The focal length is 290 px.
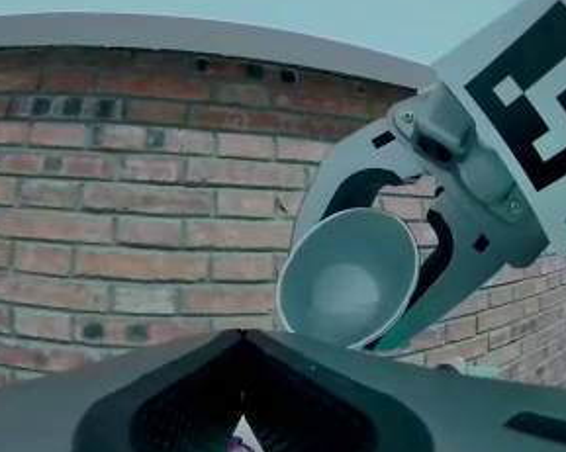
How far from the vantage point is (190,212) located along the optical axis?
51.0cm

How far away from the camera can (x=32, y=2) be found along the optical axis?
30.2 cm

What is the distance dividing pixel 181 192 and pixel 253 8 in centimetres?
35.6

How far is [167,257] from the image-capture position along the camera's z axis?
49.0cm

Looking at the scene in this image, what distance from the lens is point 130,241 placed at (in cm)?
47.0

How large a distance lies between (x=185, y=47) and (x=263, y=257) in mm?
424

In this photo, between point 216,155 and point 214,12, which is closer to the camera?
point 214,12

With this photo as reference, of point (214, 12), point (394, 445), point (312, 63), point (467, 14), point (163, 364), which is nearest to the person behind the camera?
point (394, 445)

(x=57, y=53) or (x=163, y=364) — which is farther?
(x=57, y=53)

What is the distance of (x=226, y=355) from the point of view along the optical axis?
9.8 centimetres

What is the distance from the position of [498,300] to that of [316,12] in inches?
33.81

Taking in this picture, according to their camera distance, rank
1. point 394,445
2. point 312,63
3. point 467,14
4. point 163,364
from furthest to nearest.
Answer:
1. point 467,14
2. point 312,63
3. point 163,364
4. point 394,445

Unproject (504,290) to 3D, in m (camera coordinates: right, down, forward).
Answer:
(0.632, 0.195, 0.770)

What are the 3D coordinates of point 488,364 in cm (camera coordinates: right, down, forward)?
(57.0, 39.0, 73.0)

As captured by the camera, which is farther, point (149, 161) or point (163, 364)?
point (149, 161)

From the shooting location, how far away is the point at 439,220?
0.155m

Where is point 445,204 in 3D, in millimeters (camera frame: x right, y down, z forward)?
(87, -10, 151)

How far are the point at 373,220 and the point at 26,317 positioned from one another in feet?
1.856

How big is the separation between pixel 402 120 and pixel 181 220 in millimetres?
433

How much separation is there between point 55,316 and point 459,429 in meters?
0.567

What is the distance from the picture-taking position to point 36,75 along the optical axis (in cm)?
42.2

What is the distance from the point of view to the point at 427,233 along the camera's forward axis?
686mm

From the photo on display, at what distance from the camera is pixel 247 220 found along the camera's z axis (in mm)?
545
